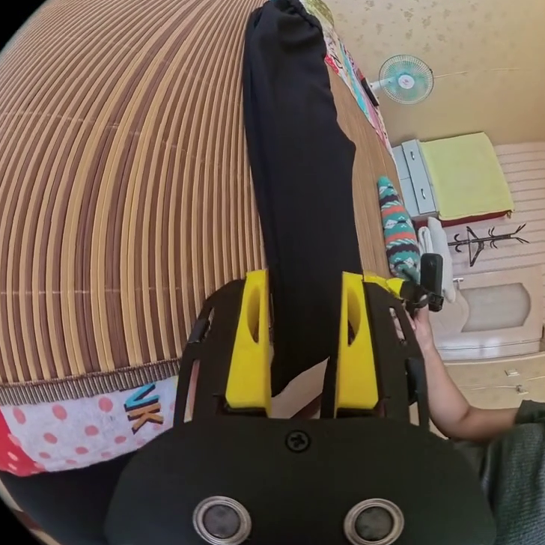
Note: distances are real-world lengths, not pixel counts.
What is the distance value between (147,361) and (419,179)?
252.9cm

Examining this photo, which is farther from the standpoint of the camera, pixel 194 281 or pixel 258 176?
pixel 258 176

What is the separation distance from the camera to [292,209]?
245mm

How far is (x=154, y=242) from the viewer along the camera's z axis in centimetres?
13.0

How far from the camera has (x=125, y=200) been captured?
4.60 inches

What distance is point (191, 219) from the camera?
0.15 m

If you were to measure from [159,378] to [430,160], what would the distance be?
278.1cm

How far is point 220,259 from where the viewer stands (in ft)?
0.55

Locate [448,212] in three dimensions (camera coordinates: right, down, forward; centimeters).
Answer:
(182.2, -66.3, 165.4)

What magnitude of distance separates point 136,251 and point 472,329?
9.638 ft

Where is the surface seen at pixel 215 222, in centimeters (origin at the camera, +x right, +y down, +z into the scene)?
(-4.8, -4.0, 16.9)

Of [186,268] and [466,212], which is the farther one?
[466,212]

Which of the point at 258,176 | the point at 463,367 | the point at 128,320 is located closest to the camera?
the point at 128,320

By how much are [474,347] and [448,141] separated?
2499 millimetres

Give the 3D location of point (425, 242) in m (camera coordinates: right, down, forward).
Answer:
(0.732, -0.150, 0.837)

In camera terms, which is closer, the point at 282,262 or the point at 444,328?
the point at 282,262

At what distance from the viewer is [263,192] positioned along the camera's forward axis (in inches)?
8.45

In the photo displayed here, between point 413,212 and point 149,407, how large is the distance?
2395 mm

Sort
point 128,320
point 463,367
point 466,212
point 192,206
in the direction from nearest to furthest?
1. point 128,320
2. point 192,206
3. point 463,367
4. point 466,212

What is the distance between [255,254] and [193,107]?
15.6cm

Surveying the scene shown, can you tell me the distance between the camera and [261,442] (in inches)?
1.79

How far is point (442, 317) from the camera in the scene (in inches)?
75.49

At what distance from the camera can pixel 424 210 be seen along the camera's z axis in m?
1.73
